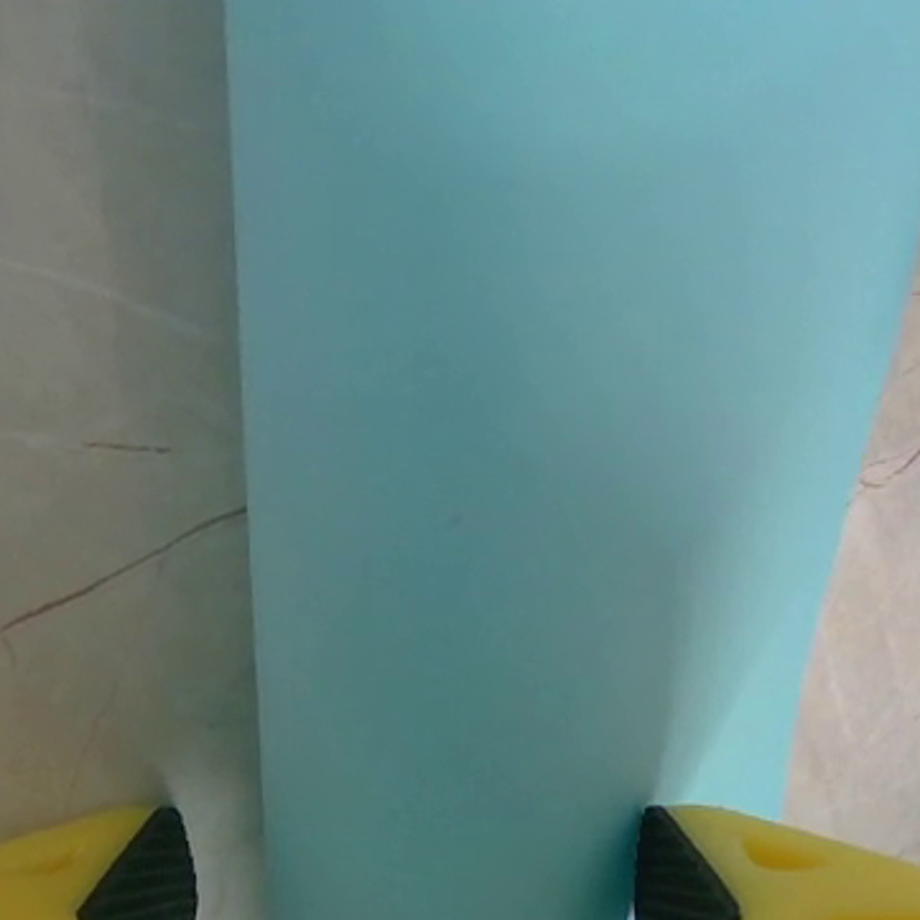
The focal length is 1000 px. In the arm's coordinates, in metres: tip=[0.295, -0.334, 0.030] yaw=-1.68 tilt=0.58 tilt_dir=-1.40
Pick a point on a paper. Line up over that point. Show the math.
Paper: pixel (567, 373)
Going straight down, the gripper lands at: (387, 836)
Gap right in the picture: about 0.019 m
Gap up in the picture: about 0.042 m
Picture right, in the arm's axes = (cos(yaw), sin(yaw)) = (cos(-1.68), sin(-1.68)) = (-0.109, -0.994)
Picture up, in the arm's axes = (-sin(yaw), cos(yaw)) = (0.994, -0.109)
Move = gap right * picture right + gap up * picture up = 0.019 * (-0.109, -0.994) + 0.042 * (0.994, -0.109) = (0.040, -0.023) m
Goal = tip + move = (0.295, -0.334) + (0.040, -0.023) = (0.335, -0.357) m
Distance to move = sqrt(0.040^2 + (-0.023)^2) = 0.046 m
Lined up before the move (within 0.02 m)? 0.046 >= 0.02, so no
